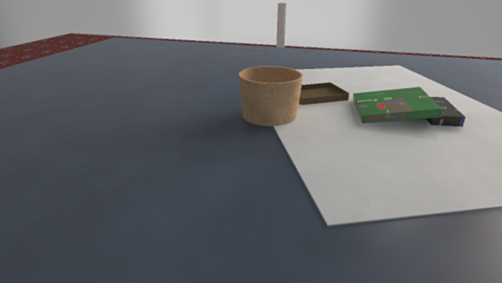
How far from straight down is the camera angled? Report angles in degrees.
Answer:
~64 degrees.
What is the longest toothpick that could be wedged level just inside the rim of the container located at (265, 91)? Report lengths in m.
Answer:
~0.072 meters.
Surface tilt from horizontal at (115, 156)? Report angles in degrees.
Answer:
~0 degrees.
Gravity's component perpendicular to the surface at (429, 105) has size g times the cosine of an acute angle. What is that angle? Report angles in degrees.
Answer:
~8 degrees.
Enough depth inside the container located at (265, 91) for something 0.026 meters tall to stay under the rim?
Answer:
Yes.
